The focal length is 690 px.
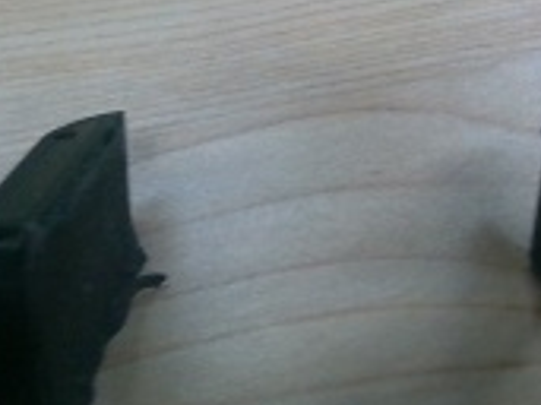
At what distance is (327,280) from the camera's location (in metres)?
0.11

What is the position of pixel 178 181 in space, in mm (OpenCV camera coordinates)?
(-15, -4, 112)

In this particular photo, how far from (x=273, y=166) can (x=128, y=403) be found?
42 mm

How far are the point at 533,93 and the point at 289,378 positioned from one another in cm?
6.5

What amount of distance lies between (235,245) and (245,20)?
0.143 ft

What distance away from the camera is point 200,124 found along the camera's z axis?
11.6cm

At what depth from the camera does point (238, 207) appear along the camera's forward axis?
11.1 centimetres

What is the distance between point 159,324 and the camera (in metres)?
0.10

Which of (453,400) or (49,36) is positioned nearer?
(453,400)

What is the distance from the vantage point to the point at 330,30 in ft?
0.41

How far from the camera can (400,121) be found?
0.12m

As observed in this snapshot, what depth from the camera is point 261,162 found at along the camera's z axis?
4.48 inches

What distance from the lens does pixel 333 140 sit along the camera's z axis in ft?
0.38

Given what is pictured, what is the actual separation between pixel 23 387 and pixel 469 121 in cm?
8.2

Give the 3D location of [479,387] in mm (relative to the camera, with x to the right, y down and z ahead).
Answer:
(30, 26, 100)

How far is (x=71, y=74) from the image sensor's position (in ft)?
0.39

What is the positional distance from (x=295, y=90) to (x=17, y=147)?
4.8cm

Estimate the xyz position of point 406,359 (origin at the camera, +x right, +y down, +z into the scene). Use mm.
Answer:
(20, 23, 102)

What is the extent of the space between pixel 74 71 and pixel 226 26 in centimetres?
2.8
